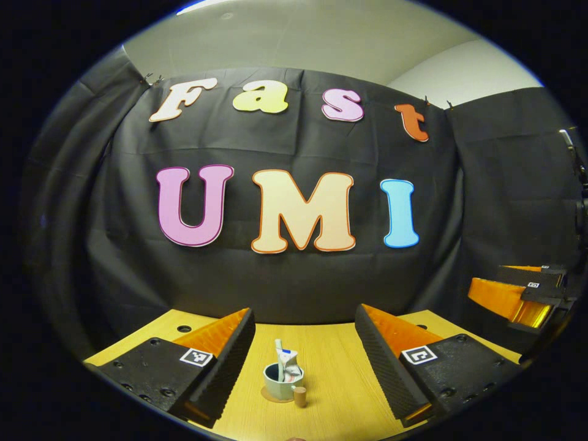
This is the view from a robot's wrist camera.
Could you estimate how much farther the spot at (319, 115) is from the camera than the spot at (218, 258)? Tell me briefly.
It's 10.7 cm farther away.
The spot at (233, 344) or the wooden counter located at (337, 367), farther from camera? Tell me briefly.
My answer is the wooden counter located at (337, 367).
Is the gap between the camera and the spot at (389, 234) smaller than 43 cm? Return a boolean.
False
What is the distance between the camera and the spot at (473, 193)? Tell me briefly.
Roughly 59.9 cm from the viewpoint.
